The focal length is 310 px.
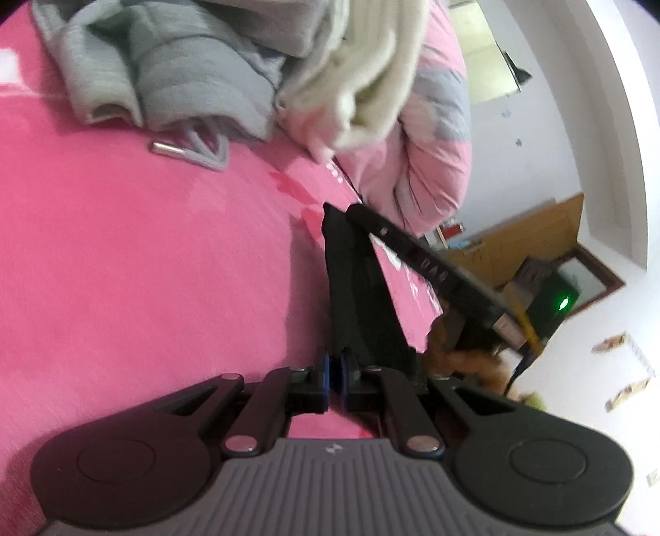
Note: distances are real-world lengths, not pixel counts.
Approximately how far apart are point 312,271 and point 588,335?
2351 millimetres

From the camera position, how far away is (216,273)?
135mm

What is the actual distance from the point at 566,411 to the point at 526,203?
1810 millimetres

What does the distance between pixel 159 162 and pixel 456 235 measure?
2.497 meters

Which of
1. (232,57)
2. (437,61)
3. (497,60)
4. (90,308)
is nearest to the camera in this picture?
(90,308)

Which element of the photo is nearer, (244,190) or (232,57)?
(232,57)

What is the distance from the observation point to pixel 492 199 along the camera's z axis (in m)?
2.344

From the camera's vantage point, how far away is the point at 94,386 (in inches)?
2.40

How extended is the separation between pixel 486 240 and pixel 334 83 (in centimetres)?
232.2

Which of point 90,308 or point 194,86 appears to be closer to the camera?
point 90,308

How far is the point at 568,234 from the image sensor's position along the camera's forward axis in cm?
218.0

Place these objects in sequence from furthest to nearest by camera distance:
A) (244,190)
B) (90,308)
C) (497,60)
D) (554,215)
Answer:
(554,215), (497,60), (244,190), (90,308)

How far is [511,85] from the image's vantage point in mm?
1503

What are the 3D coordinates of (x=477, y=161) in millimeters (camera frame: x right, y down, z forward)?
(1204, -1005, 2201)

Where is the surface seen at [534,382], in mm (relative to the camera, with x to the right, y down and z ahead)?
(1371, 671, 1673)

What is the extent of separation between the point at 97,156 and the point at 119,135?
0.022 metres

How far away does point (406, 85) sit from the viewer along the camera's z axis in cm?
23.6

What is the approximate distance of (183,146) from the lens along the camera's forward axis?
0.139 metres

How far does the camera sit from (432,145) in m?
0.491

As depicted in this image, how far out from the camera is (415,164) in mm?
541

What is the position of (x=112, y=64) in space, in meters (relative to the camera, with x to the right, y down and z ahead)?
(-0.091, -0.091, 0.078)

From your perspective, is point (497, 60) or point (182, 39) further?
point (497, 60)

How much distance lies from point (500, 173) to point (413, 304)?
2.264 metres
